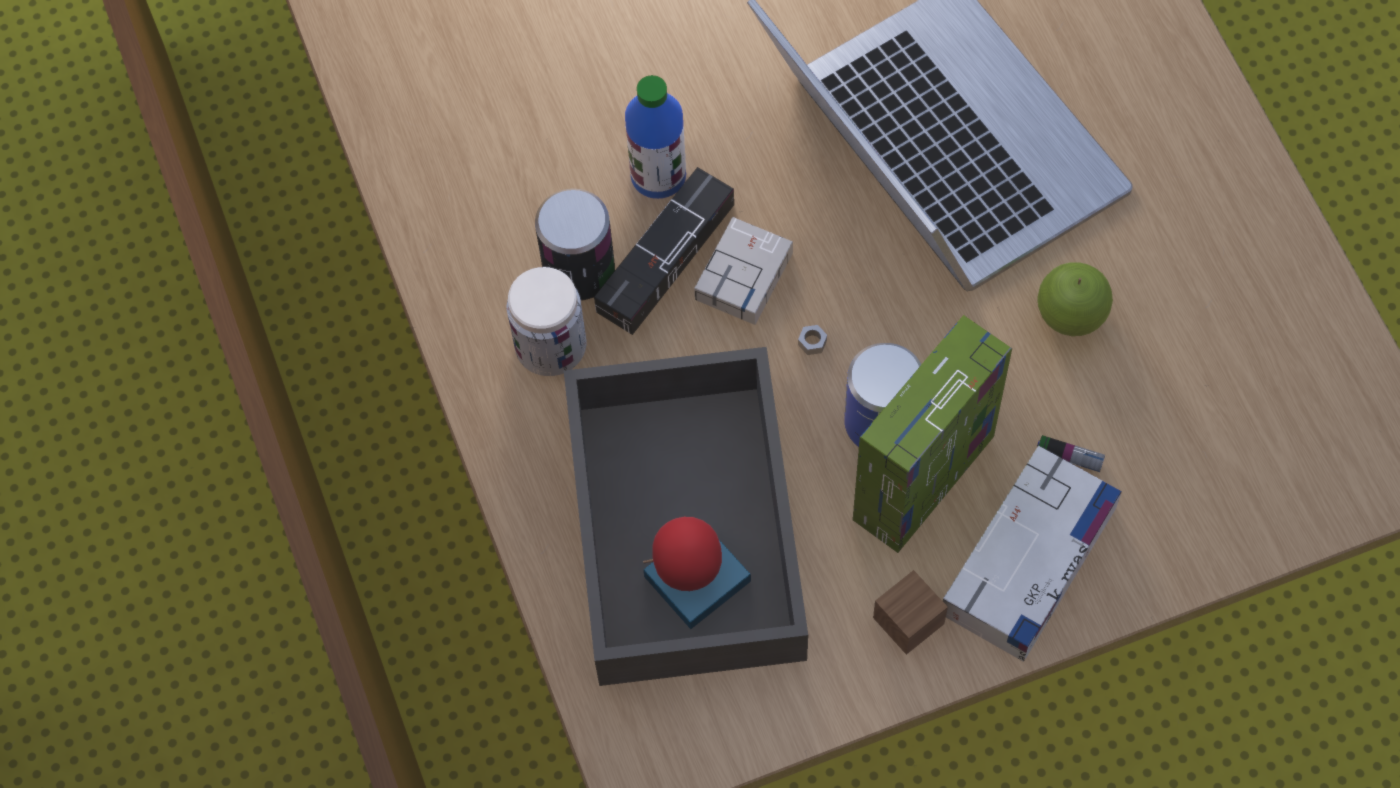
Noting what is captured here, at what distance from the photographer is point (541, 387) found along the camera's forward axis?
2512 millimetres

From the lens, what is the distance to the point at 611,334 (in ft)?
8.317

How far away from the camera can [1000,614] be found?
2352 mm

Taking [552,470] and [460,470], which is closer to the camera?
[552,470]

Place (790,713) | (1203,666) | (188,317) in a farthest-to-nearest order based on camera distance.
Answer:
(188,317), (1203,666), (790,713)

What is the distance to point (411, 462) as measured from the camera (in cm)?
323.6

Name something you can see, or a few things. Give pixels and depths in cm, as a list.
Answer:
- bottle (655, 140): 249.2 cm

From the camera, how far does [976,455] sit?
8.069ft

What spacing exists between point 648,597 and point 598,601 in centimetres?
8.9

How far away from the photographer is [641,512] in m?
2.449

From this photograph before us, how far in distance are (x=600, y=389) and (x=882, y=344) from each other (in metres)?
0.283

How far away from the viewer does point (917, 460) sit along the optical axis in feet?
7.375

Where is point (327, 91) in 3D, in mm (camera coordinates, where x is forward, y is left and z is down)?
(2664, 398, -323)

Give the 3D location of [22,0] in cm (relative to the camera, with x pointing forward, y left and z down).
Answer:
(354.9, 96.5, -56.0)

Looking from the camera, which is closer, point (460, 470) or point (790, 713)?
point (790, 713)

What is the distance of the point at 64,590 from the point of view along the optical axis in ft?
10.410

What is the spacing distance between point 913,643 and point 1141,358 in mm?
390

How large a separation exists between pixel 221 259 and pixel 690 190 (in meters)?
0.487
